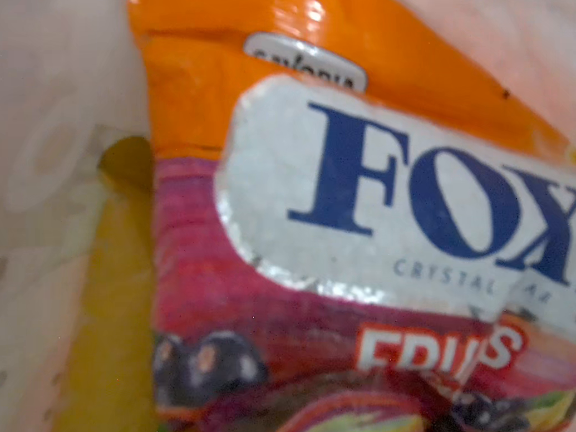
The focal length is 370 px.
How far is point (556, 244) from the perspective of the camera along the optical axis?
0.063 m

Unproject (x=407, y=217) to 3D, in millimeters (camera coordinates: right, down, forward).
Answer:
(20, 0, 61)

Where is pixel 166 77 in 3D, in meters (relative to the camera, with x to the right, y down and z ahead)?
(-0.019, -0.021, 0.067)

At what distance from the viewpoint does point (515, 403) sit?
0.229 feet

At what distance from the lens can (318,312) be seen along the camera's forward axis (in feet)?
0.200

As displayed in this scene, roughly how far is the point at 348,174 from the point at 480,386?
0.164 feet

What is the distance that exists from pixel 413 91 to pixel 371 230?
30 millimetres

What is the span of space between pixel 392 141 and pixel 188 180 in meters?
0.034

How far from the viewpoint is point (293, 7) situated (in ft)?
0.225

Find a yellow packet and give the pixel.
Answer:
(107, 370)

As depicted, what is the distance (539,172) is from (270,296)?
0.056m

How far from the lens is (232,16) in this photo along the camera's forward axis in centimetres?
6.9

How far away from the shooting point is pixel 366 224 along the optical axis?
6.0 centimetres

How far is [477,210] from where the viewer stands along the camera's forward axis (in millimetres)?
62

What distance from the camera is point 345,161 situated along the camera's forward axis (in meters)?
0.061
